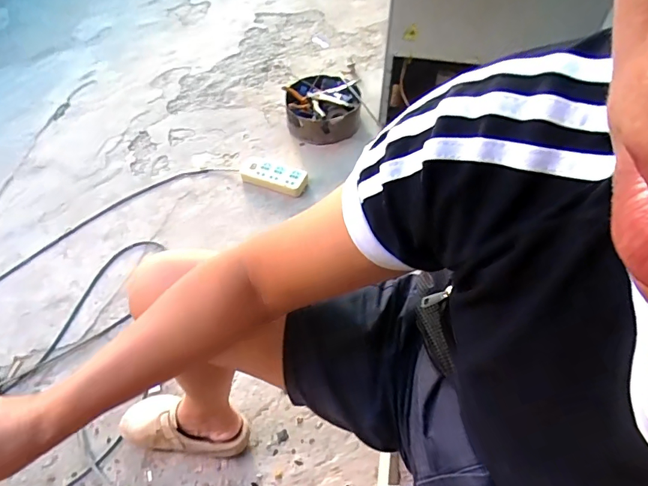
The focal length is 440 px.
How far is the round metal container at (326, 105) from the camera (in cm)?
144.3
